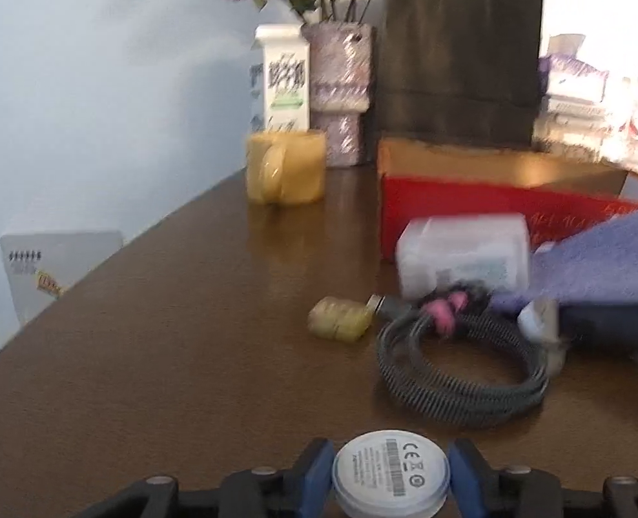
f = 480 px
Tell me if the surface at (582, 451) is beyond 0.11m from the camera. Yes
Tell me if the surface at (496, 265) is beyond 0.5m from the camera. No
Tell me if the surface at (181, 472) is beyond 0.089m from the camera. Yes
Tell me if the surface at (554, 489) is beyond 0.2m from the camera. No
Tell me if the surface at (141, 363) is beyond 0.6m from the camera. No
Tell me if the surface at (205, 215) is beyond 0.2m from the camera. Yes
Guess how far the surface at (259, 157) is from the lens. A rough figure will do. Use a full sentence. As far as I can tell, the surface at (259, 157) is 0.54m from the camera.
